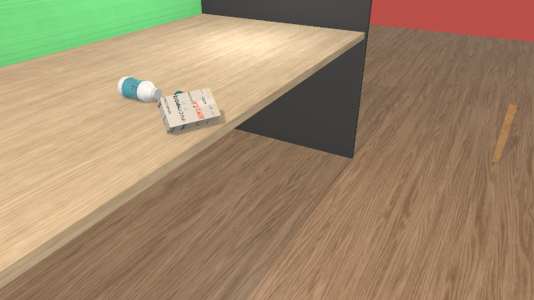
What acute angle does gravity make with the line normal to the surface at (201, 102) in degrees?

47

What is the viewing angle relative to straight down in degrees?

61

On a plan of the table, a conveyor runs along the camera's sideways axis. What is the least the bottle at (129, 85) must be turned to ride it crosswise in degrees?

62

